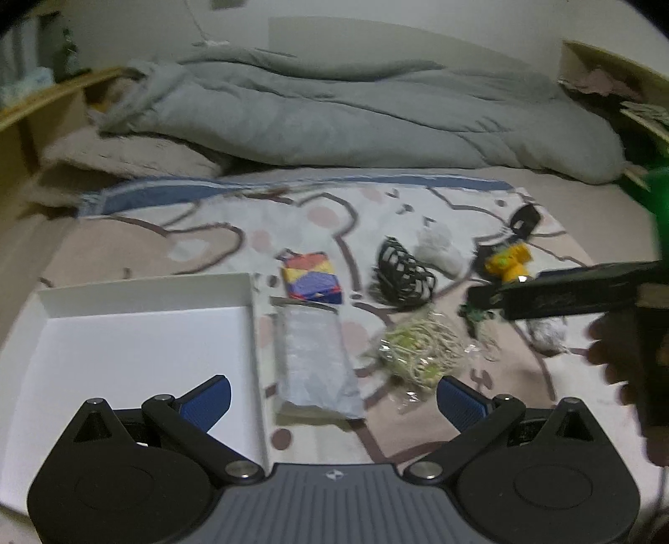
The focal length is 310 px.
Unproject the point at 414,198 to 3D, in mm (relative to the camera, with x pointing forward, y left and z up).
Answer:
(524, -144, 190)

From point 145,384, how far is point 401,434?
10.06 inches

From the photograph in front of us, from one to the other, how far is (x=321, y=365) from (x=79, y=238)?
18.53 inches

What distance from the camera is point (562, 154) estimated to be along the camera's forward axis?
2.445ft

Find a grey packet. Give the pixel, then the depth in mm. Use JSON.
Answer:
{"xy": [313, 359], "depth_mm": 291}

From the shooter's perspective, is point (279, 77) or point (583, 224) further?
point (279, 77)

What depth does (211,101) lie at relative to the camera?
20.69 inches

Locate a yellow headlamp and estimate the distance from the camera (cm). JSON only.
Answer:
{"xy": [508, 261], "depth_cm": 38.6}

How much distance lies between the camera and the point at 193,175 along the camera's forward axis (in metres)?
0.547

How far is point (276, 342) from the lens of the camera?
33.0 cm

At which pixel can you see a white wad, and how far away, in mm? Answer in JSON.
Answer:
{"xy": [438, 247], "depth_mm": 417}

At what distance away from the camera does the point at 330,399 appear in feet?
0.874

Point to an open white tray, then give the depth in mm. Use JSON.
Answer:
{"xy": [125, 334], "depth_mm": 307}

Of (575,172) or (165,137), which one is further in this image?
(575,172)

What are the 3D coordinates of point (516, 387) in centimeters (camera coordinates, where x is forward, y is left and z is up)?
(29.1, -19.9, -9.0)

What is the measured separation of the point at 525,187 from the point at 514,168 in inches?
5.12

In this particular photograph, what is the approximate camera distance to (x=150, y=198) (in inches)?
19.15

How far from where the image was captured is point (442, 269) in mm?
422

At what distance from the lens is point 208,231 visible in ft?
1.492

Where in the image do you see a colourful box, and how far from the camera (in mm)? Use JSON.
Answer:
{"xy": [311, 278], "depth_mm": 383}

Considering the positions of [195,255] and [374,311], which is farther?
[195,255]

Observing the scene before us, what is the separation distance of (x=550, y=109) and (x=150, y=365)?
1456mm
